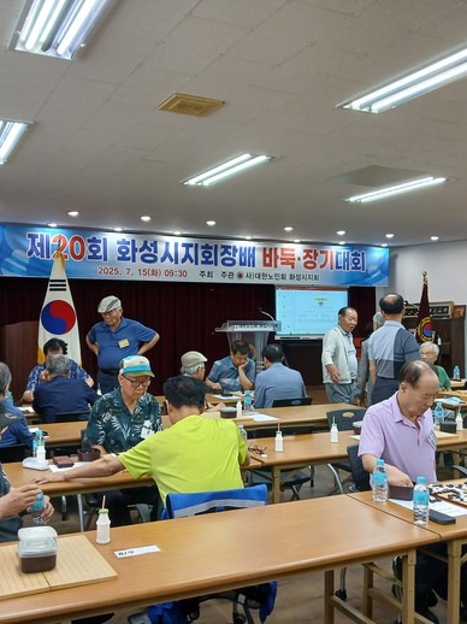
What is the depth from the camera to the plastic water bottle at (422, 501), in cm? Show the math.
Edges: (421, 476), (421, 525)
Physical size parallel to the image plane ≈ 19.2 cm
Apparent size = 525 − 476 = 49 px
Focal length ≈ 620 px
Distance from the camera = focal length × physical size ÷ apparent size = 620 × 19.2 ÷ 49 = 242.9 cm
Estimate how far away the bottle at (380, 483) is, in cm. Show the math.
Edges: (376, 459), (382, 501)
Physical size parallel to the image plane ≈ 18.9 cm
Apparent size = √((382 − 376)² + (501 − 459)²) = 42 px
Distance from the camera = focal length × physical size ÷ apparent size = 620 × 18.9 ÷ 42 = 279.0 cm
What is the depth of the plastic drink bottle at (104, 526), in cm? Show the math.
Edges: (103, 507), (103, 544)
Physical size parallel to the image plane ≈ 13.2 cm
Apparent size = 544 − 507 = 37 px
Distance from the camera = focal length × physical size ÷ apparent size = 620 × 13.2 ÷ 37 = 221.2 cm
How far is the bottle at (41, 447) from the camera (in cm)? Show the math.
Edges: (40, 430), (41, 459)
Physical size parallel to the image plane ≈ 15.8 cm
Apparent size = √((41 − 40)² + (459 − 430)²) = 29 px
Distance from the camera = focal length × physical size ÷ apparent size = 620 × 15.8 ÷ 29 = 337.8 cm
